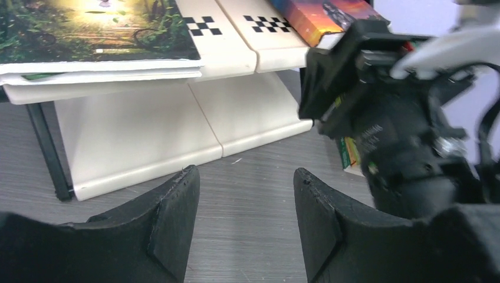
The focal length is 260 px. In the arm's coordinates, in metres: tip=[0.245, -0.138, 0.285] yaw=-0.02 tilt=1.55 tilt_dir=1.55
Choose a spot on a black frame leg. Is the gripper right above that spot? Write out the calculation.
Black frame leg: at (35, 111)
Where the gripper would land: (185, 269)
Gap right in the image ~ -0.200 m
Gap up in the image ~ 0.122 m
Image right, in the arm's axes = (cos(yaw), sin(yaw)) = (cos(-0.02), sin(-0.02)) = (1.000, -0.020)
Image up, in the arm's axes = (-sin(yaw), cos(yaw)) = (0.020, 1.000)
Move = gap right * image right + gap up * image up = -0.200 * (1.000, -0.020) + 0.122 * (0.020, 1.000) = (-0.198, 0.126) m
Goal = tip + move = (0.245, -0.138) + (-0.198, 0.126) = (0.047, -0.012) m
Length of the move = sqrt((-0.198)**2 + 0.126**2) = 0.235 m
Lined up (within 0.02 m)? 0.235 >= 0.02, so no
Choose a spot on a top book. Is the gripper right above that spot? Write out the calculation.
Top book: at (65, 35)
Where the gripper would land: (185, 269)
Gap right in the image ~ -0.145 m
Gap up in the image ~ 0.111 m
Image right, in the arm's axes = (cos(yaw), sin(yaw)) = (cos(-0.02), sin(-0.02)) = (1.000, -0.020)
Image up, in the arm's axes = (-sin(yaw), cos(yaw)) = (0.020, 1.000)
Move = gap right * image right + gap up * image up = -0.145 * (1.000, -0.020) + 0.111 * (0.020, 1.000) = (-0.143, 0.114) m
Goal = tip + move = (0.245, -0.138) + (-0.143, 0.114) = (0.102, -0.024) m
Length of the move = sqrt((-0.143)**2 + 0.114**2) = 0.183 m
Lined up (within 0.02 m)? 0.183 >= 0.02, so no
